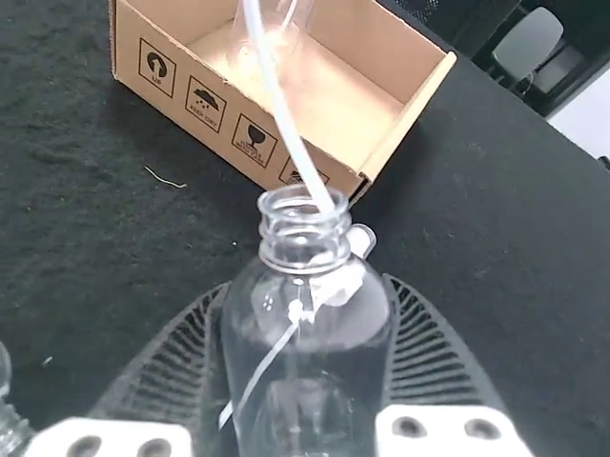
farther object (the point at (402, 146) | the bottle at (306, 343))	The point at (402, 146).
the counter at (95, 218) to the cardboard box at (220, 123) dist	7 centimeters.
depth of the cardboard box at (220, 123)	21 centimeters.
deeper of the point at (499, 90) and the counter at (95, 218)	The point at (499, 90).
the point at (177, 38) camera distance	26 centimeters.
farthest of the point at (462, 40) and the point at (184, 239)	The point at (462, 40).
